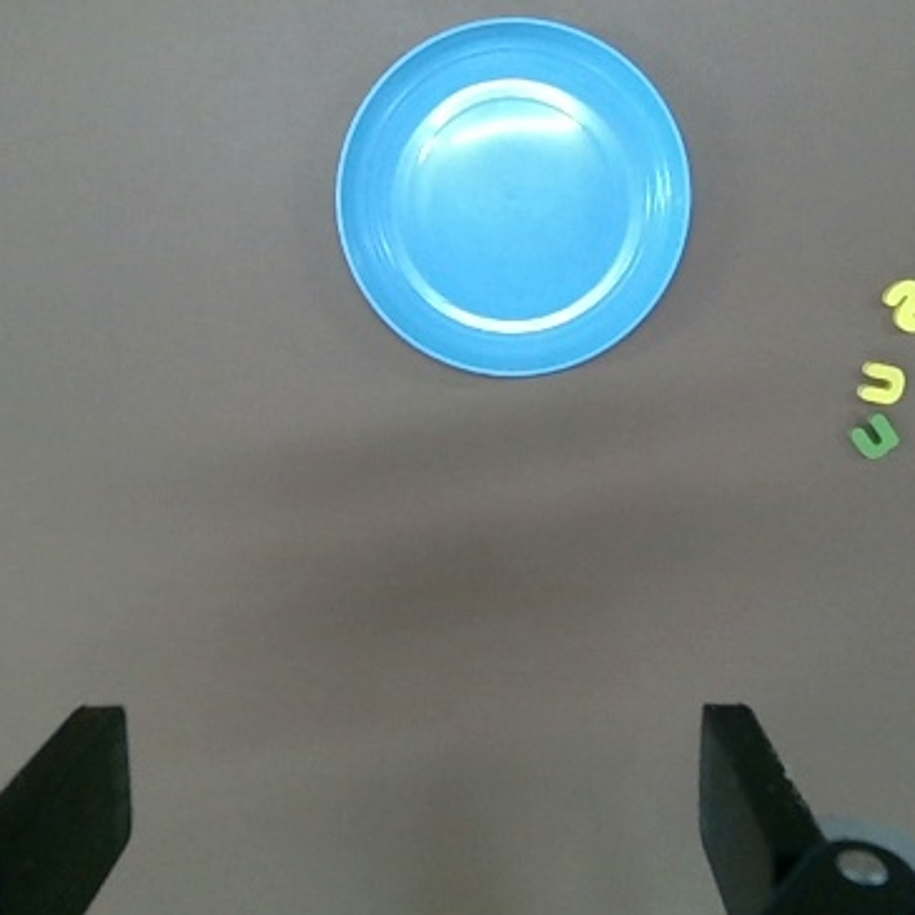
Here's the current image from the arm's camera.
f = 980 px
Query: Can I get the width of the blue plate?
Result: 197 mm.
